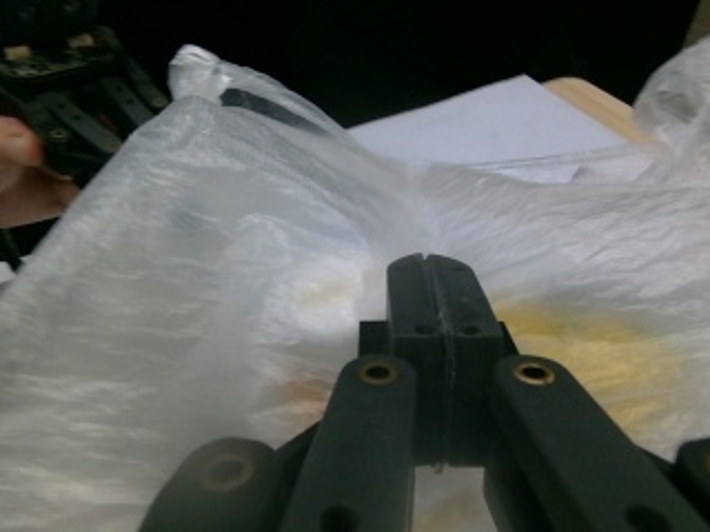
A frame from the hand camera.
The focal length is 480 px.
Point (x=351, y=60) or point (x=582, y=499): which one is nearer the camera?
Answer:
point (x=582, y=499)
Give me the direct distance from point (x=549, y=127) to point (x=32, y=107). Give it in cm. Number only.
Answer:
40.3
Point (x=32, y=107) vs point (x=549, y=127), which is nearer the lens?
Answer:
point (x=32, y=107)
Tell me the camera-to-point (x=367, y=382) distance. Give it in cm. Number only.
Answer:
6.8
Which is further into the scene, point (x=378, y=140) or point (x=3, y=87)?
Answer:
point (x=378, y=140)
